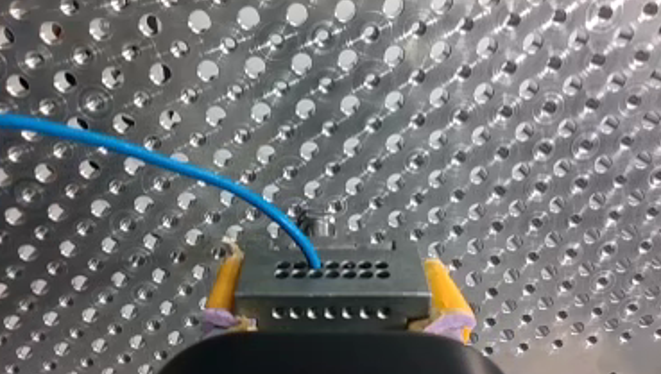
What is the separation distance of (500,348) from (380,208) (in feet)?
0.383

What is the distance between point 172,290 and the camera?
0.277m

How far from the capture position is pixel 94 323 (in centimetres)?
28.1

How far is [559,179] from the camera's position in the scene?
0.266 m

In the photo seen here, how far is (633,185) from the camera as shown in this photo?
270 millimetres

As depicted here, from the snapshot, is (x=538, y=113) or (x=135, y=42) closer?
(x=135, y=42)

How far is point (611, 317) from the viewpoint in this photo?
0.304 metres

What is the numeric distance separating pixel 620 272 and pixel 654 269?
1.9 centimetres

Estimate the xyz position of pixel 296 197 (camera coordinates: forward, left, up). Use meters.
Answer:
(0.260, 0.016, -0.005)

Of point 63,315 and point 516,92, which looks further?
point 63,315

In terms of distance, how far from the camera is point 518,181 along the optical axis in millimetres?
264

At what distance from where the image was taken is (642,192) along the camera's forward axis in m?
0.272

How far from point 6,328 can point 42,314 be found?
0.071 ft

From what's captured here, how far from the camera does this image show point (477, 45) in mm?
235

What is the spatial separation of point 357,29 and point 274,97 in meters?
0.046

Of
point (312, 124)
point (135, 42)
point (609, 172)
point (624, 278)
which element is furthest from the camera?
point (624, 278)

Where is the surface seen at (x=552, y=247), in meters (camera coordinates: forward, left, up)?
(0.282, -0.115, -0.032)

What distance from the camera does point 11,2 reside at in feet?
0.706

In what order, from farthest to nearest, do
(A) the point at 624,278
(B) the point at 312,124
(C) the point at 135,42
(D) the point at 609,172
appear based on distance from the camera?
1. (A) the point at 624,278
2. (D) the point at 609,172
3. (B) the point at 312,124
4. (C) the point at 135,42

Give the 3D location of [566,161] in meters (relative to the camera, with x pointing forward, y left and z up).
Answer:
(0.262, -0.114, 0.012)

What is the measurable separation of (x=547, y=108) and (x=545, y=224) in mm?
62

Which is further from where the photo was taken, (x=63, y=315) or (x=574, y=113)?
(x=63, y=315)

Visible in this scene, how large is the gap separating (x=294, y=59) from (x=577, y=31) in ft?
0.404
